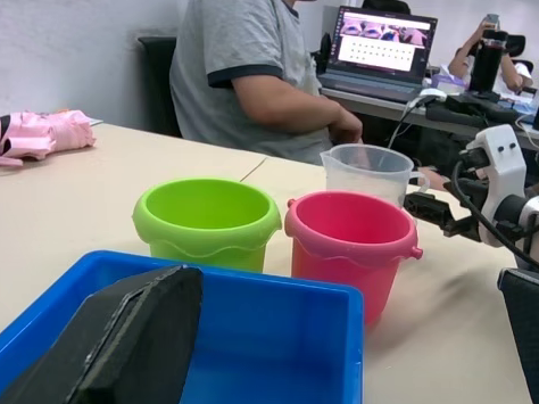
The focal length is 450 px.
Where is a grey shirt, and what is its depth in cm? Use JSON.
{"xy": [240, 32], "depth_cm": 89.6}
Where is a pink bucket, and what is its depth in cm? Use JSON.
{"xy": [364, 250], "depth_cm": 32.9}
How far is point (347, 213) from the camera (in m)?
0.411
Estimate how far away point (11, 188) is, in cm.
54.8
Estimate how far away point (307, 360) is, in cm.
31.6
